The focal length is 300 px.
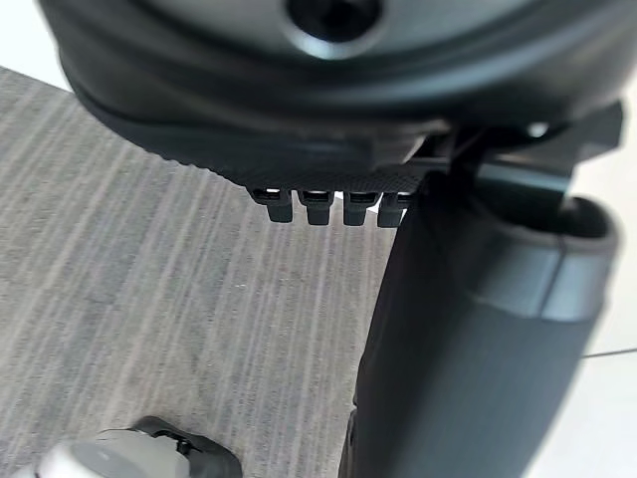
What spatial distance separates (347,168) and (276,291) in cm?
62.5

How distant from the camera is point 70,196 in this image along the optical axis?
0.58m

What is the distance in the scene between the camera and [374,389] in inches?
2.66

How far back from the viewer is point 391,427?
0.06 metres

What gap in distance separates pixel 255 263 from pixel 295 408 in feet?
1.02

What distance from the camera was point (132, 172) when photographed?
0.64m

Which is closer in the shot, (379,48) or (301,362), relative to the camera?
(379,48)

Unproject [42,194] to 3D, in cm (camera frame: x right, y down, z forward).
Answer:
(-55.0, -11.2, 56.4)

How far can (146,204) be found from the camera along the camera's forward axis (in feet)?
2.04

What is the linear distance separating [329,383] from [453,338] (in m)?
0.64

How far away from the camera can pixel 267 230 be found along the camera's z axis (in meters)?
0.71

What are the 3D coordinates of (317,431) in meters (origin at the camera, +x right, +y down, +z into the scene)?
(-0.029, 0.352, 0.592)

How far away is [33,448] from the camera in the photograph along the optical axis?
443mm

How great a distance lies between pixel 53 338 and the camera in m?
0.50

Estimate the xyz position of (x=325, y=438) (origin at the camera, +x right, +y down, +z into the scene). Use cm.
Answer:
(-1.1, 36.7, 59.4)

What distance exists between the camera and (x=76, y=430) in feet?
1.55

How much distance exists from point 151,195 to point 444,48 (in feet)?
2.35

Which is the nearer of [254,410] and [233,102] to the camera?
[233,102]

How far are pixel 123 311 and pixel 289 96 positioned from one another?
63.8 centimetres

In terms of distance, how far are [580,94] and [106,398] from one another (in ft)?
2.20

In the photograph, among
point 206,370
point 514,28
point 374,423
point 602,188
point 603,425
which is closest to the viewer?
point 514,28

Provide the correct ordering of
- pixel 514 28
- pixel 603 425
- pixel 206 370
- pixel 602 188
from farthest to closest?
pixel 206 370 → pixel 602 188 → pixel 603 425 → pixel 514 28

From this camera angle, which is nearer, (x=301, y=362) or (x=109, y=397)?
(x=109, y=397)
